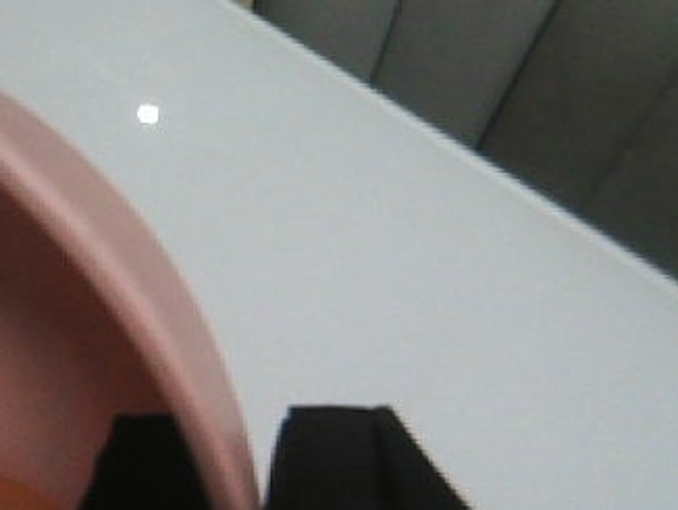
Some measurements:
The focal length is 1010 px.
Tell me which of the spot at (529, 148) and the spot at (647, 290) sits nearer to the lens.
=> the spot at (647, 290)
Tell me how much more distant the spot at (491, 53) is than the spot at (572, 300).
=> 32.1 cm
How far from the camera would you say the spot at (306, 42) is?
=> 89.9 cm
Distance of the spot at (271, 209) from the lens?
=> 59.0 cm
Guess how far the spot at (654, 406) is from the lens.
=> 55.4 cm
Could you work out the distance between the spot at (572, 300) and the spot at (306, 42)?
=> 39.9 cm
